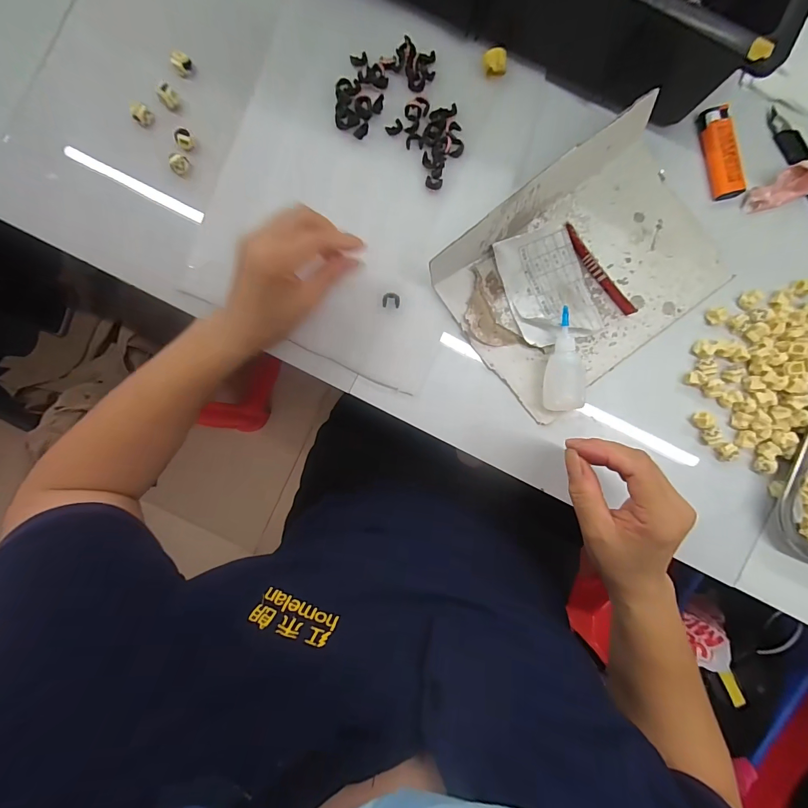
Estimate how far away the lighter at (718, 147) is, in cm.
34.3
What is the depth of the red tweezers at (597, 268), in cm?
34.0
